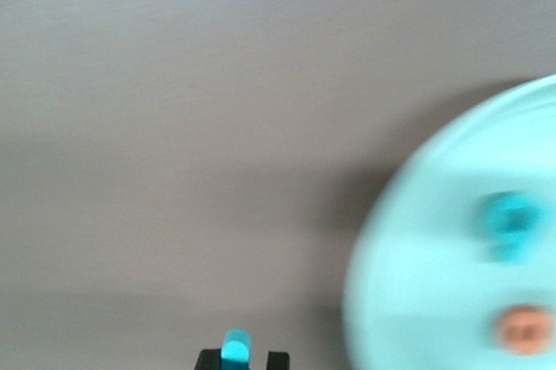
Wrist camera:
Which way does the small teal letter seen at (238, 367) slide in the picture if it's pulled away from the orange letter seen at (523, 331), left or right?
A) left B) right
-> A)
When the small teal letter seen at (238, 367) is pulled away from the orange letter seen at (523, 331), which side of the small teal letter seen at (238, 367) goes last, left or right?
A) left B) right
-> B)
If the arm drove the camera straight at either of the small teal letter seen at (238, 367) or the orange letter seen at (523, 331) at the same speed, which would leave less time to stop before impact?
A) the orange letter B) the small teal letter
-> B)
